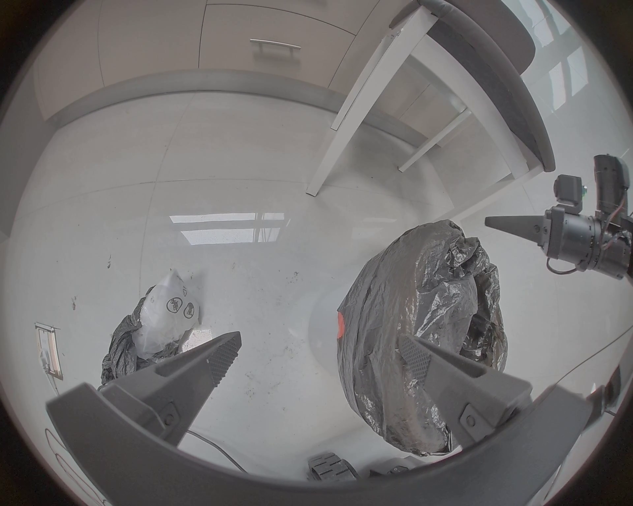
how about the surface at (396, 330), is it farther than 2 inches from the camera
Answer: Yes
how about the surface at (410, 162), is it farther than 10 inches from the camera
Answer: Yes
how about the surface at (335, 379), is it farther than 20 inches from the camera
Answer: No
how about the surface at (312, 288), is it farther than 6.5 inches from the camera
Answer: Yes
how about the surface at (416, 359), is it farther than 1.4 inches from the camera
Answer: Yes
